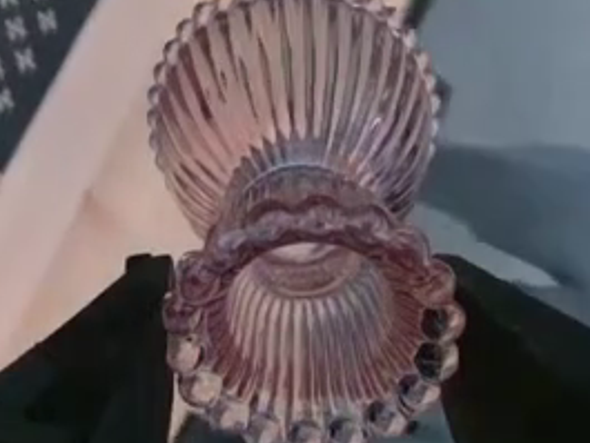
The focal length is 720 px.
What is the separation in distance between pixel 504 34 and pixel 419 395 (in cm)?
178.6

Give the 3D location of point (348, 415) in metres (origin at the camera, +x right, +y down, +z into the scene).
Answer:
(0.007, 0.027, 0.102)

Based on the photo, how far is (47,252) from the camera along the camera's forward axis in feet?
1.323

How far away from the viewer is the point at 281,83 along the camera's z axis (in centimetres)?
13.1

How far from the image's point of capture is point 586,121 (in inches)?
78.84

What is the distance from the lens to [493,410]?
87mm

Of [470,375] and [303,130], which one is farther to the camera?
[303,130]

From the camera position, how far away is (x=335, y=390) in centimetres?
10.5

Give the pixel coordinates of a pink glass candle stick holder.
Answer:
[301,210]

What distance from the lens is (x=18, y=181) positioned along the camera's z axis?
38.4 cm

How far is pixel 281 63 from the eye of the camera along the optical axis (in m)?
0.131

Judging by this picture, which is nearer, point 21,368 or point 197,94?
point 21,368

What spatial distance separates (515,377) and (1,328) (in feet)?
1.213

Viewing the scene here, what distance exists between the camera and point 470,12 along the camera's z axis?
1673mm

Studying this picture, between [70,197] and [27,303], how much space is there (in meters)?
0.065

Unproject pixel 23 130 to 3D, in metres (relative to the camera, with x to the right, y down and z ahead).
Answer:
(-0.097, -0.032, 0.249)

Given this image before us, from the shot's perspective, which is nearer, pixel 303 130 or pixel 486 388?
pixel 486 388

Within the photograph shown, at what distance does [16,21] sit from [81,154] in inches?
6.61
